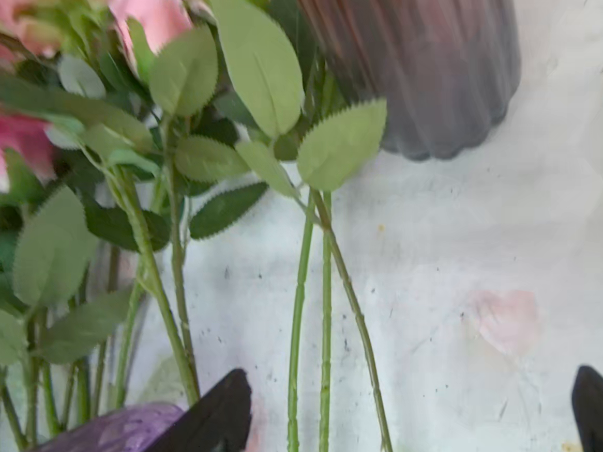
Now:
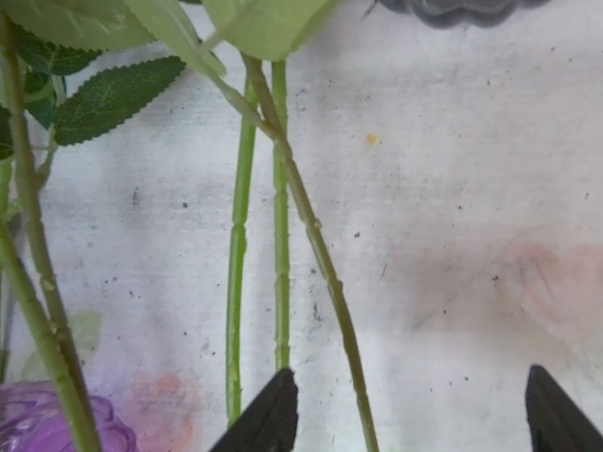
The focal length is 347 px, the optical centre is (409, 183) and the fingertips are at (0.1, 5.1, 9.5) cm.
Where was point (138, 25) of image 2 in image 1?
[242, 164]
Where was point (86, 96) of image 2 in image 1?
[208, 209]
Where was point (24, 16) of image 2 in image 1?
[182, 166]
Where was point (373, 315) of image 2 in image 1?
[384, 344]
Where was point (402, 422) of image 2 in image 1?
[405, 421]
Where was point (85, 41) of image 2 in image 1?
[209, 176]
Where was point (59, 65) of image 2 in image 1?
[192, 191]
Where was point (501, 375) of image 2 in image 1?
[470, 382]
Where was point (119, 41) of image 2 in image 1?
[228, 174]
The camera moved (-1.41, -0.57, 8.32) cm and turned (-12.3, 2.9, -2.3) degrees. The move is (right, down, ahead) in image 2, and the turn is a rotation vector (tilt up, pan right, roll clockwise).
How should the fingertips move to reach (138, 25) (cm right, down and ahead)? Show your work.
Match in image 1: (242, 164)
Lens distortion: small
Without the rotation = (242, 164) rotated by (12.3, -2.9, 2.3) degrees = (215, 78)
Shift in x = 215 - 138 = 77 px
Pixels from centre = 215 - 409 = -194 px
Depth = (focal length * move right - pixels from centre * move ahead) / shift = (347 * (-1.41) - (-194) * 8.32) / 77 = (-489.27 - (-1614.08)) / 77 = 1124.81 / 77 = 14.6 cm
Right of the camera: about -11.4 cm
Down from the camera: about -6.2 cm
Offset = (right, down, depth) - fingertips = (-11.4, -6.2, 14.6) - (0.1, 5.1, 9.5) = (-11.5, -11.3, 5.1) cm
Between the fingers? no
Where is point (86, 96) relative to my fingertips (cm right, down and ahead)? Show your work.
Match in image 1: (208, 209)
Lens distortion: small
Without the rotation = (208, 209) rotated by (12.3, -2.9, 2.3) degrees = (182, 125)
Shift in x = 182 - 86 = 96 px
Pixels from centre = 182 - 409 = -227 px
Depth = (focal length * move right - pixels from centre * move ahead) / shift = (347 * (-1.41) - (-227) * 8.32) / 96 = (-489.27 - (-1888.64)) / 96 = 1399.37 / 96 = 14.6 cm
Right of the camera: about -13.6 cm
Down from the camera: about -3.4 cm
Offset = (right, down, depth) - fingertips = (-13.6, -3.4, 14.6) - (0.1, 5.1, 9.5) = (-13.7, -8.5, 5.1) cm
Between the fingers? no
